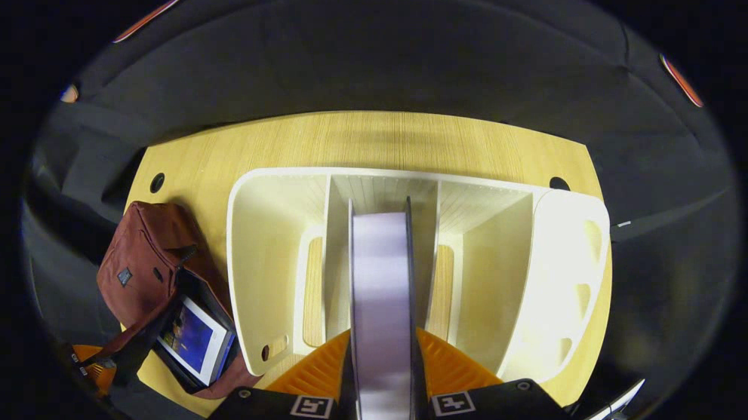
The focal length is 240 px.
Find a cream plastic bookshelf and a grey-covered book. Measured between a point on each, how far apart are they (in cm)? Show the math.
Cream plastic bookshelf: at (269, 258), depth ≈ 25.0 cm
Grey-covered book: at (380, 318), depth ≈ 12.6 cm
Gap across the image ≈ 12.1 cm
Depth gap = 25.0 - 12.6 = 12.4 cm
Total distance = sqrt(gap across the image^2 + depth gap^2) = sqrt(12.1^2 + 12.4^2) = 17.3 cm
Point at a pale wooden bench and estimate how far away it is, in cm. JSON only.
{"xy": [374, 136], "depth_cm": 37.9}
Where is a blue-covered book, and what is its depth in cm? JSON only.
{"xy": [195, 338], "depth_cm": 27.4}
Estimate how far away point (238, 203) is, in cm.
17.9
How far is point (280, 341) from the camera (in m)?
0.294
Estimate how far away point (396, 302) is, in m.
0.129
